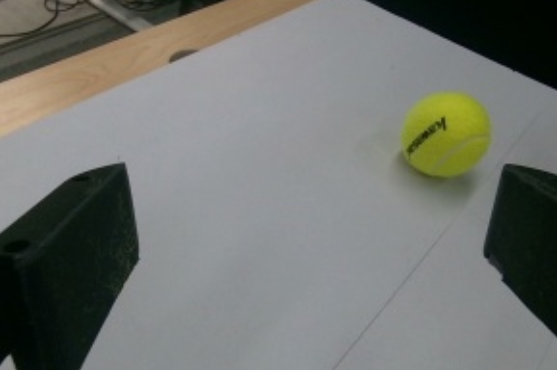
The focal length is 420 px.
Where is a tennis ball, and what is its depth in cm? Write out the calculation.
Location: (446, 132)
Opposite edges: (401, 134), (490, 134)
Size in pixels = 490 − 401 = 89 px
Actual size ≈ 6.4 cm
Depth = focal length × actual size / size in pixels = 420 × 6.4 / 89 = 30.2 cm
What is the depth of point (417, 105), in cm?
32.3
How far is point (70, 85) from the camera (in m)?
0.407
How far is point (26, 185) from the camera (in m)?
0.292
